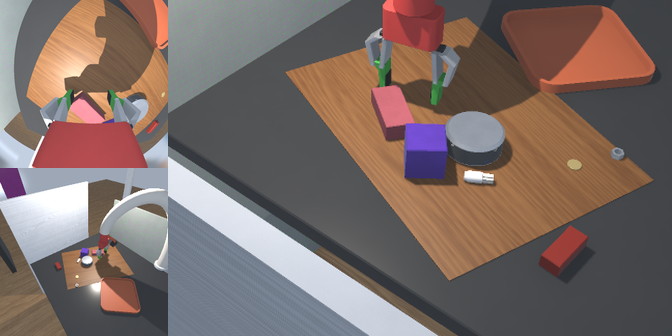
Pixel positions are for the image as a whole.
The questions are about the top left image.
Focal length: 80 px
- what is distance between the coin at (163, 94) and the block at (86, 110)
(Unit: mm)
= 273
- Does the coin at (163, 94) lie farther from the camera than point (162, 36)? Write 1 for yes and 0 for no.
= 1
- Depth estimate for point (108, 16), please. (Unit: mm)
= 120
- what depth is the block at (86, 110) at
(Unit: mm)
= 165
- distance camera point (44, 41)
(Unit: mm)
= 149
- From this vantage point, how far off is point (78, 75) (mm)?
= 168
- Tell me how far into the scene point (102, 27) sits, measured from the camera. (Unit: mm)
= 131
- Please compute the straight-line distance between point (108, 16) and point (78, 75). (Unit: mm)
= 154
